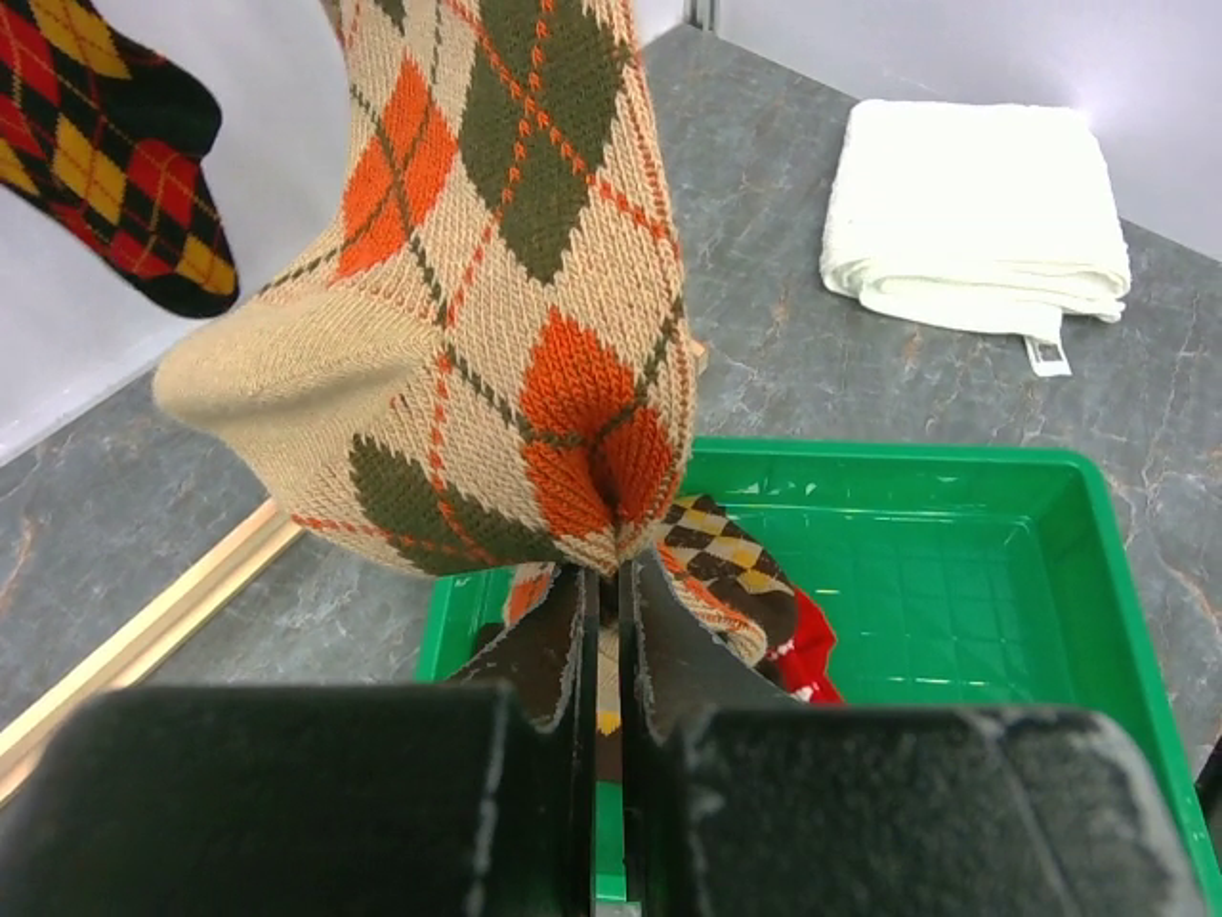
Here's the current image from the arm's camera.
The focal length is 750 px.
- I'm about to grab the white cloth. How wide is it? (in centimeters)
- 21.6 cm
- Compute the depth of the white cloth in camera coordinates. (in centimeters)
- 56.3 cm
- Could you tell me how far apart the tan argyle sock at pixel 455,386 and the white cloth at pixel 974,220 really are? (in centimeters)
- 56.8 cm
